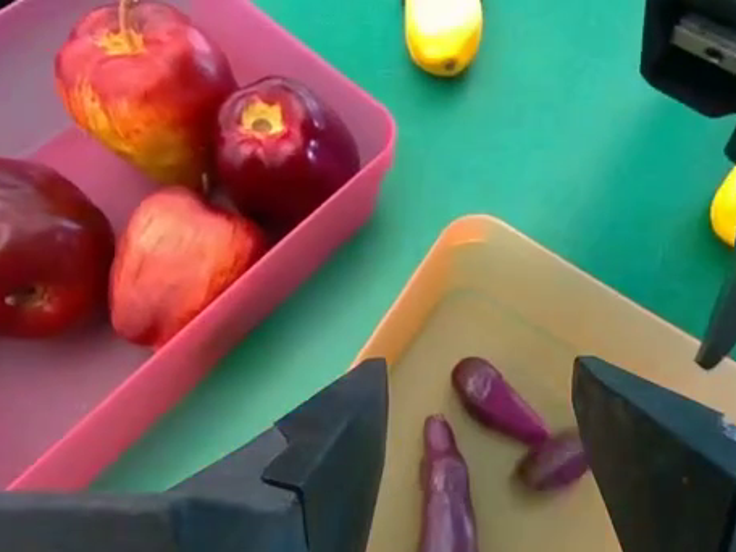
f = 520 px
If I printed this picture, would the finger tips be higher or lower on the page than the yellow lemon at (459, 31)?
lower

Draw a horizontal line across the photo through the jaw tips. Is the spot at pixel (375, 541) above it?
no

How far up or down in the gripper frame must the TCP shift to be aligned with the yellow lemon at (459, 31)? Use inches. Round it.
4 in up

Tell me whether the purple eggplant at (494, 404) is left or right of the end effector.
right

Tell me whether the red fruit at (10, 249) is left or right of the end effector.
left

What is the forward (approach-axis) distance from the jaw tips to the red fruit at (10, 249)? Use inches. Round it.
about 4 in

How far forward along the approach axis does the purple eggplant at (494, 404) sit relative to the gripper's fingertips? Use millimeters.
about 130 mm

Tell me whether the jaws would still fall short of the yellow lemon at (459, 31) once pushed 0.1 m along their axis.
yes

